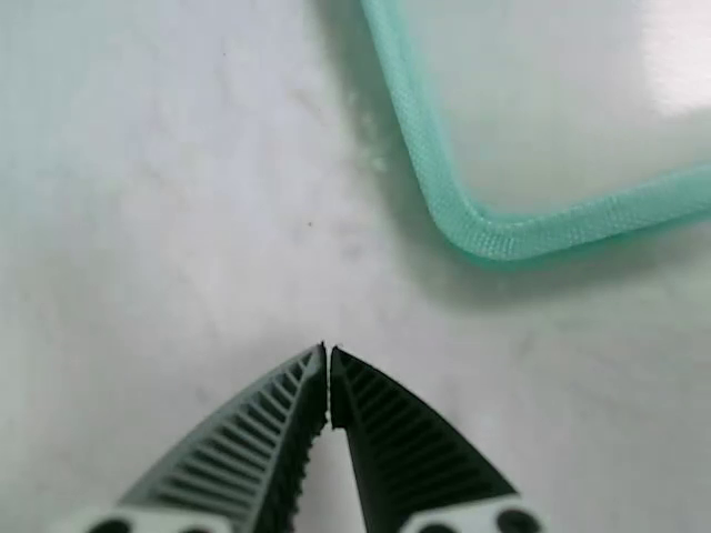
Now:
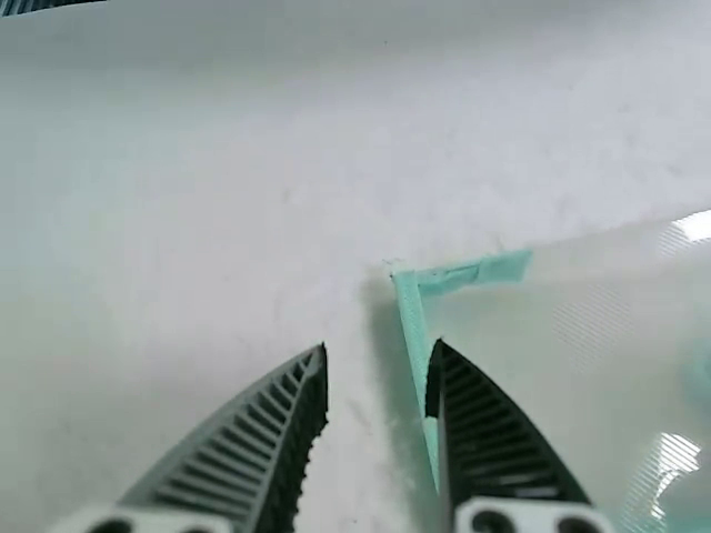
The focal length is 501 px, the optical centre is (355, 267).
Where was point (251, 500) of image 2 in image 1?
on the gripper
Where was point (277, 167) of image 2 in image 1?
out of view
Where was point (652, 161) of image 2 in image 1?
out of view
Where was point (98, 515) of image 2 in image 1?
on the gripper
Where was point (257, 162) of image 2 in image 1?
out of view
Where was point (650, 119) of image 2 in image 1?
out of view
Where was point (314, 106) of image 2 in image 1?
out of view
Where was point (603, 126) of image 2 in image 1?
out of view
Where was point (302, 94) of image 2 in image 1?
out of view
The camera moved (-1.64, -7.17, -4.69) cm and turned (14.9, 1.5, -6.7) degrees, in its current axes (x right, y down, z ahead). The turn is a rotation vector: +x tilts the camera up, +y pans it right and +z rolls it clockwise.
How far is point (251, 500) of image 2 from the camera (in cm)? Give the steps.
Match in image 1: it moves with the camera, so can't triangulate
Depth by eye ≈ 8.2 cm
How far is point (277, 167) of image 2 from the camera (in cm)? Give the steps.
Match in image 1: out of view, so can't triangulate
Depth by eye ≈ 27.8 cm
